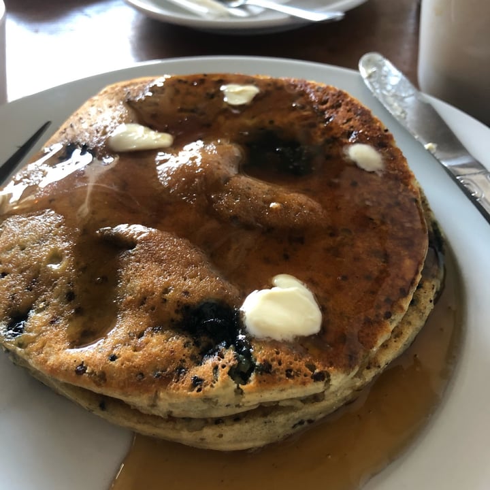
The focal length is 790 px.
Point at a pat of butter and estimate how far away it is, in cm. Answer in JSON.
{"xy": [282, 310], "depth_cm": 27.3}
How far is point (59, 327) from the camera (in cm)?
27.7
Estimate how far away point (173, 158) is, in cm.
32.4
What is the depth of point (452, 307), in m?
0.322
